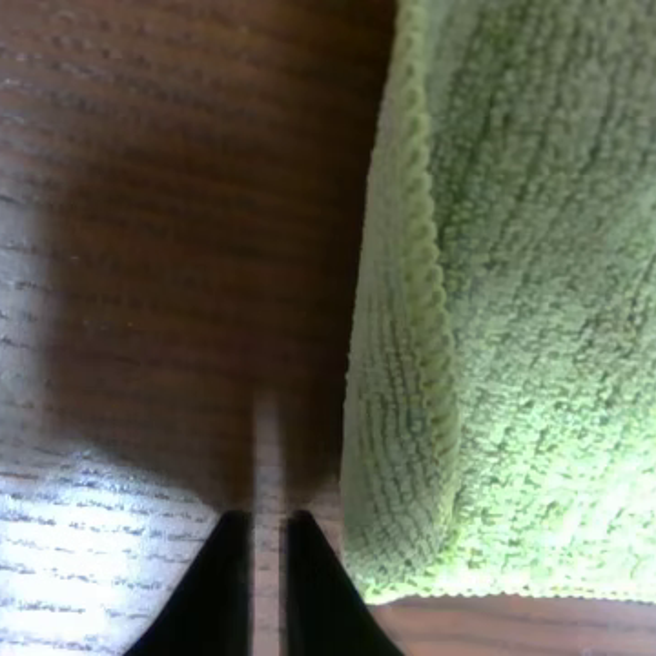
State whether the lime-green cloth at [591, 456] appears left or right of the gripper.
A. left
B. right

B. right

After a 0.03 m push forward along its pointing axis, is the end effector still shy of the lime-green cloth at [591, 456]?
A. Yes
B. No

B. No

